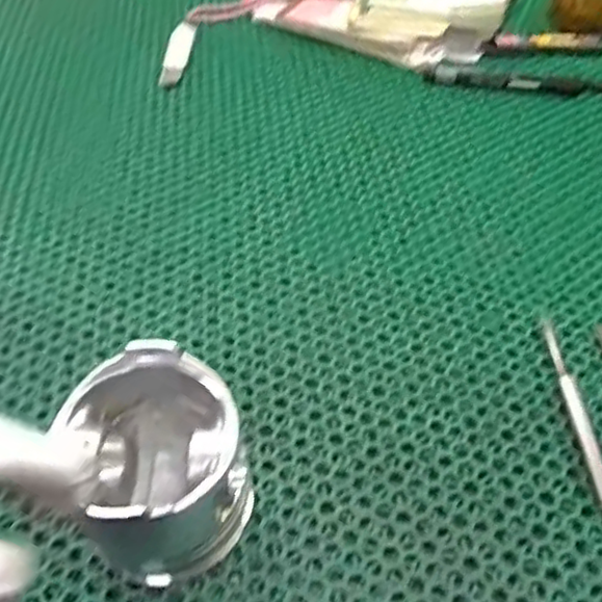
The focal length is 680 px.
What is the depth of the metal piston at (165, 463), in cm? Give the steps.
Opposite edges: (126, 345), (193, 578)
Physical size ≈ 12.4 cm
Size in the image = √((193 - 126)² + (578 - 345)²) = 242 px
Depth = focal length · physical size / size in the image = 680 · 12.4 / 242 = 34.8 cm
